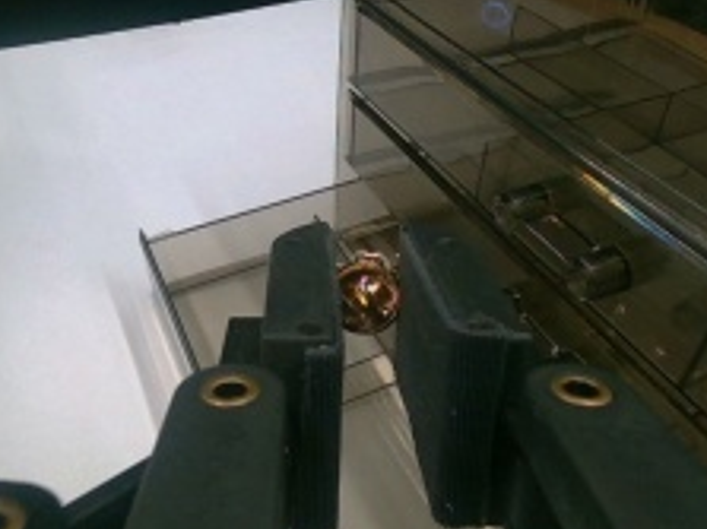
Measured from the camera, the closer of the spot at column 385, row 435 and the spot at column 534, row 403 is the spot at column 534, row 403.
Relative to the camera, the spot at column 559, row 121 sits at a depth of 165 mm.
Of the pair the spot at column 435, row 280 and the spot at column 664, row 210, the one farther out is the spot at column 664, row 210.
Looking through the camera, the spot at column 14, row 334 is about 244 mm away.
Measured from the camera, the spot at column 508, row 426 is 75 mm away.
